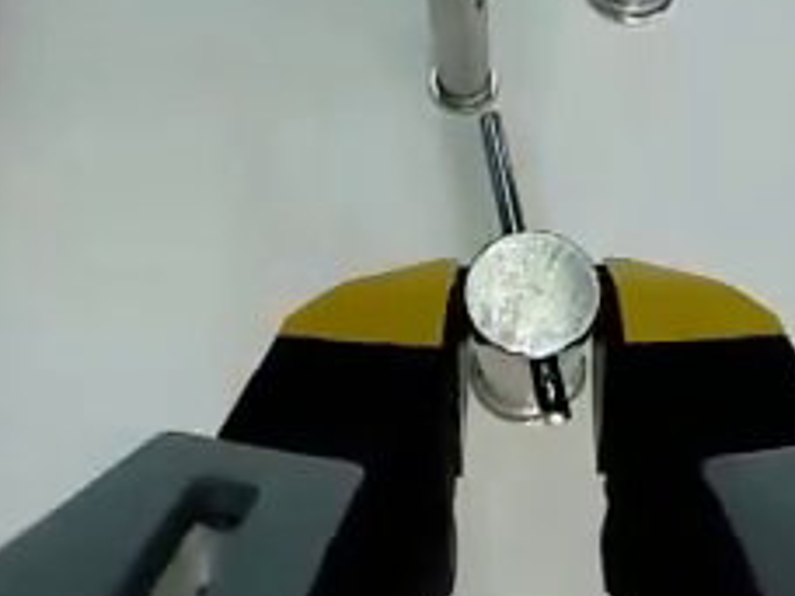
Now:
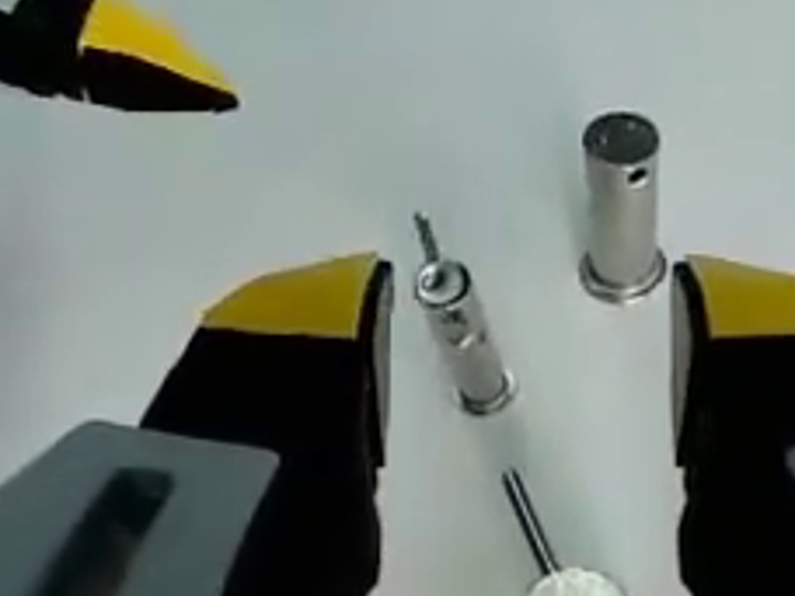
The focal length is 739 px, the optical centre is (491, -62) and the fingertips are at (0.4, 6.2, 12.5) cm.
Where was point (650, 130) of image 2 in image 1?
out of view
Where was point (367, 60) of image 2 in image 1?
out of view
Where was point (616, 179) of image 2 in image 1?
out of view
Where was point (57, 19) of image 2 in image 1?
out of view
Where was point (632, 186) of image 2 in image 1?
out of view
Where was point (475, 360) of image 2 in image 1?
[468, 30]
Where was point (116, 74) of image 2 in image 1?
out of view
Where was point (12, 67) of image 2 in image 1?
out of view
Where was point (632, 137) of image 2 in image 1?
out of view
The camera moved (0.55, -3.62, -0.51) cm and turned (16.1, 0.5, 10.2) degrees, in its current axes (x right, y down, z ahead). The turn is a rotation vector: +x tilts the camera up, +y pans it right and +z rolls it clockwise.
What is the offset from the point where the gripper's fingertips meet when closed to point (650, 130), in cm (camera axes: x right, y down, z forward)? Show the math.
In image 1: out of view, so can't triangulate
Depth ~ 18.0 cm
Right of the camera ~ 4.0 cm
Down from the camera ~ 4.9 cm
Offset = (right, down, depth) - fingertips = (4.0, 4.9, 18.0) - (0.4, 6.2, 12.5) = (3.6, -1.3, 5.5) cm
If I closed now, would that point be between the fingertips? no
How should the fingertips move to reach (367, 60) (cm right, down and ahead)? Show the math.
In image 1: out of view, so can't triangulate
Depth ~ 32.0 cm
Right of the camera ~ -5.5 cm
Down from the camera ~ 5.4 cm
Offset = (right, down, depth) - fingertips = (-5.5, 5.4, 32.0) - (0.4, 6.2, 12.5) = (-5.9, -0.8, 19.5) cm
If I closed now, would that point be between the fingertips? no
